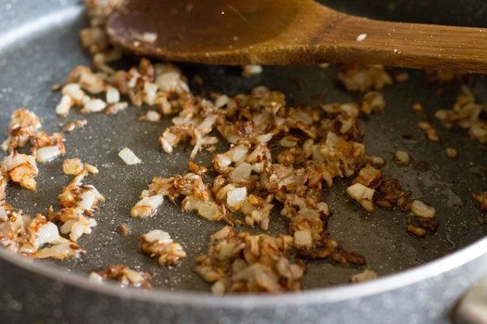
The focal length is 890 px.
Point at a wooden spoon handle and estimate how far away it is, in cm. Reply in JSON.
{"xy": [396, 43], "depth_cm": 36.4}
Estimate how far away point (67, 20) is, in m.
0.45
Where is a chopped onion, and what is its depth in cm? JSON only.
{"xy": [158, 236], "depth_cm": 33.4}
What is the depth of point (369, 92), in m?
0.41
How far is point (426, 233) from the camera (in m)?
0.34
